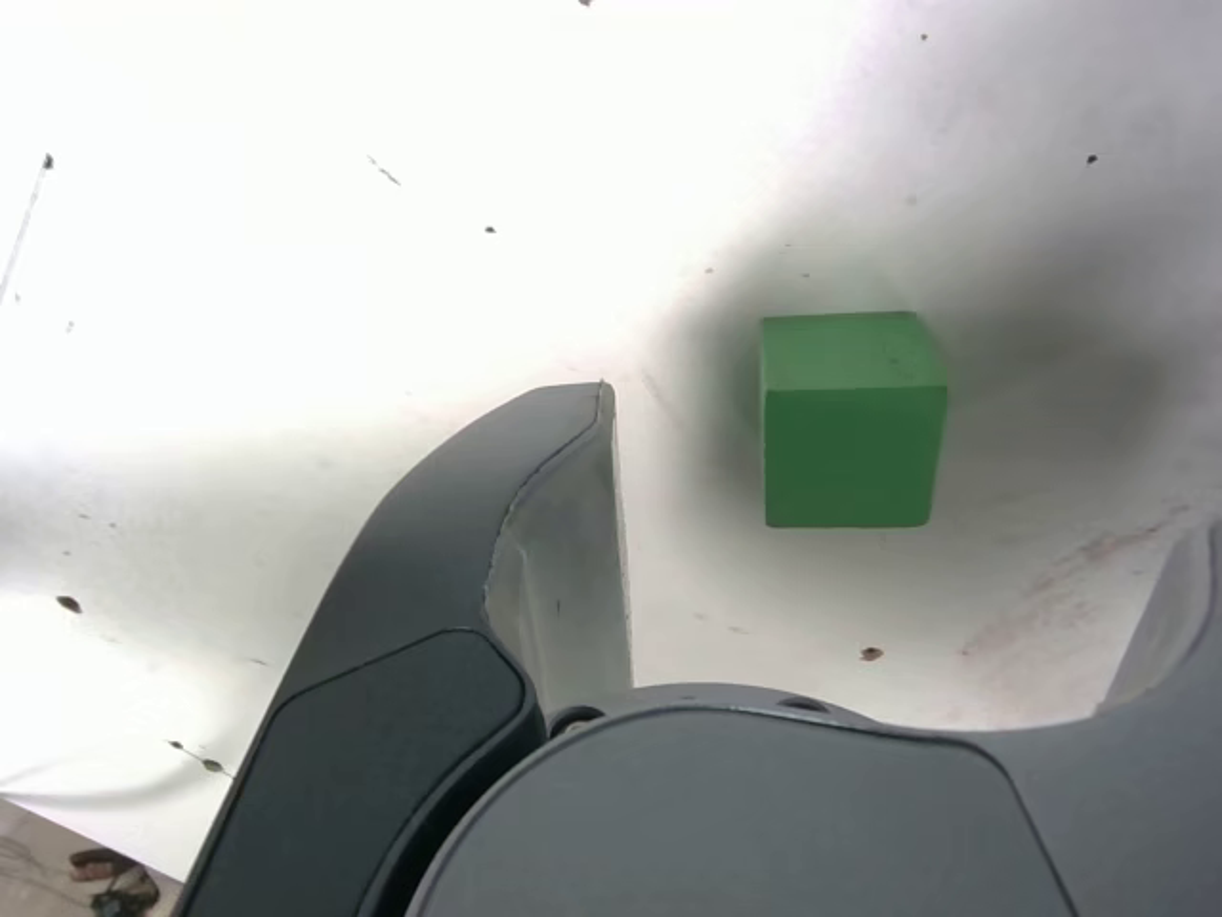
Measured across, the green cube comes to 41 millimetres.
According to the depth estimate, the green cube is 168 millimetres from the camera.
